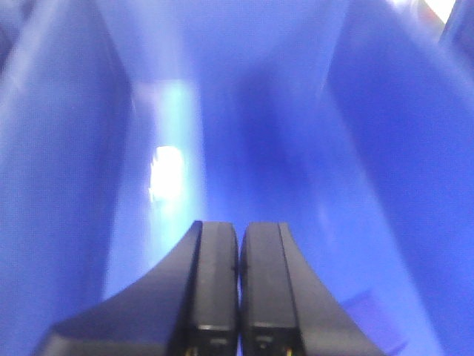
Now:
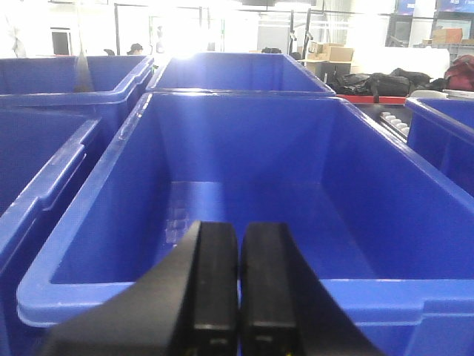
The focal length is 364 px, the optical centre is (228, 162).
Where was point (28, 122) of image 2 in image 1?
out of view
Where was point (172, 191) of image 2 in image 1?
[134, 104]
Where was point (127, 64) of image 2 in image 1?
out of view
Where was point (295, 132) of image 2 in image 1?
[296, 13]
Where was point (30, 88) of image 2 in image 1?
out of view
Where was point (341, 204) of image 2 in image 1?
[351, 118]
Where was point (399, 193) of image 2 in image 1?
[444, 138]
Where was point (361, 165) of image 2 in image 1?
[387, 74]
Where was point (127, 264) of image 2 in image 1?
[73, 248]
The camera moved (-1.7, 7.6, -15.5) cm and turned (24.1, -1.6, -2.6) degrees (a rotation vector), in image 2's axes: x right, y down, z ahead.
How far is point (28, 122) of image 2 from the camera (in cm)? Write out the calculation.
In image 1: out of view, so can't triangulate
Estimated depth ~ 52.5 cm
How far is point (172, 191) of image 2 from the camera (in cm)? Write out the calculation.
In image 1: (134, 104)
Lens distortion: small
With the camera's turn undone = (134, 104) rotated by (-24.1, 1.6, 2.6) degrees = (142, 256)
Parallax in y = 256 - 191 = 65 px
Pixels from centre = 256 - 162 = 94 px
Depth = (focal length * move down - pixels from centre * move ahead) / parallax = (364 * 7.6 - 94 * (-15.5)) / 65 = (2766.4 - (-1457)) / 65 = 4223.4 / 65 = 65.0 cm
